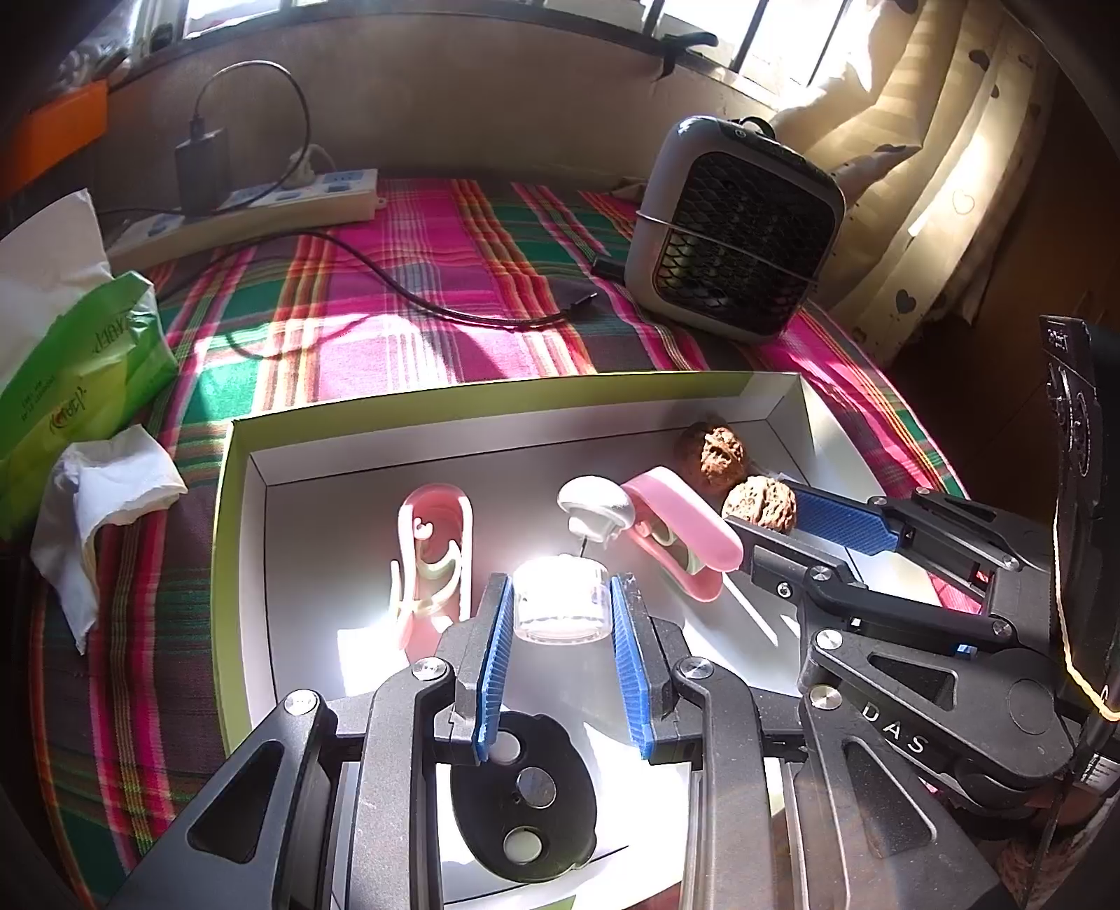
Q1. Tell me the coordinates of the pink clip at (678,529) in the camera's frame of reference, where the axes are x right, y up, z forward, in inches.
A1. (1.5, -0.7, 5.2)

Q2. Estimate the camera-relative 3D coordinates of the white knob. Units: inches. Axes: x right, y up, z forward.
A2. (0.5, -0.4, 5.1)

